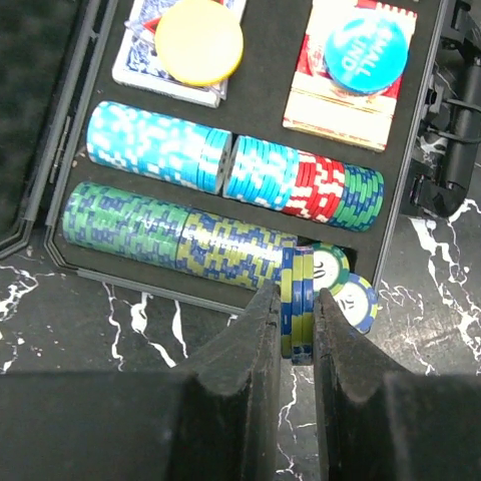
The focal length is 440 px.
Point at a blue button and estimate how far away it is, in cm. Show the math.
Location: (366, 52)
Endpoints: (332, 76), (402, 32)
Size in pixels = sqrt((402 - 332)^2 + (76 - 32)^2) = 83 px
Real size ≈ 5.0 cm
Distance = focal length * real size / size in pixels = 440 * 5.0 / 83 = 26.5 cm
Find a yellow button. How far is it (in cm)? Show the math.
Location: (197, 32)
Endpoints: (155, 43), (243, 43)
Size in pixels = 243 - 155 = 88 px
Real size ≈ 5.0 cm
Distance = focal length * real size / size in pixels = 440 * 5.0 / 88 = 25.0 cm
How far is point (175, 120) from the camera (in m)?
0.26
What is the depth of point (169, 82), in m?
0.26
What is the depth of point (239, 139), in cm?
25.9
